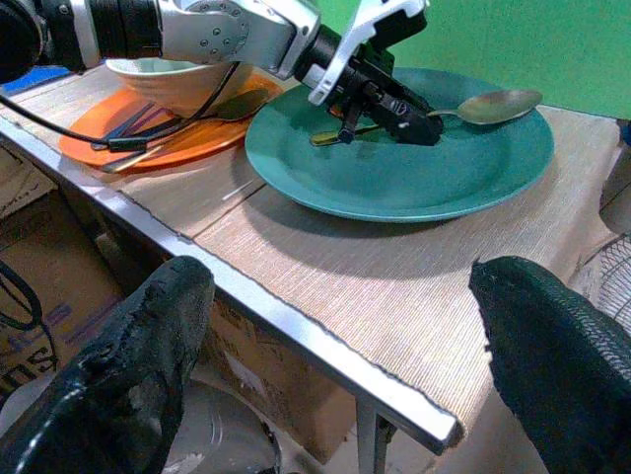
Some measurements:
### Between the white bowl at (174, 81) and the orange tray at (177, 137), what's the distance? [centimetres] No need to be exact.
5 cm.

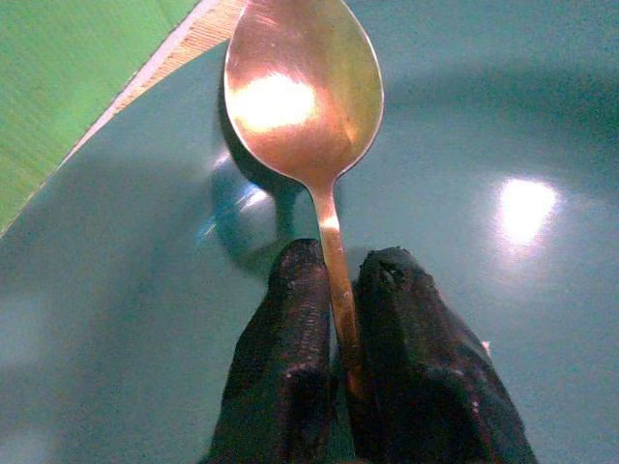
### Between the spot at pixel (164, 173) and the spoon at (303, 92), what's the distance? [centimetres] No need to be exact.
5 cm.

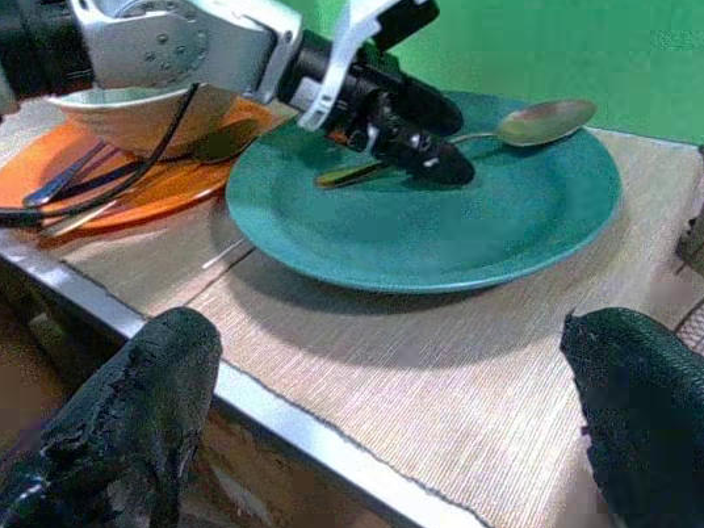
### Between the white bowl at (118, 110) and the orange plate at (158, 184), what's the distance? [centimetres] No need to be exact.
5 cm.

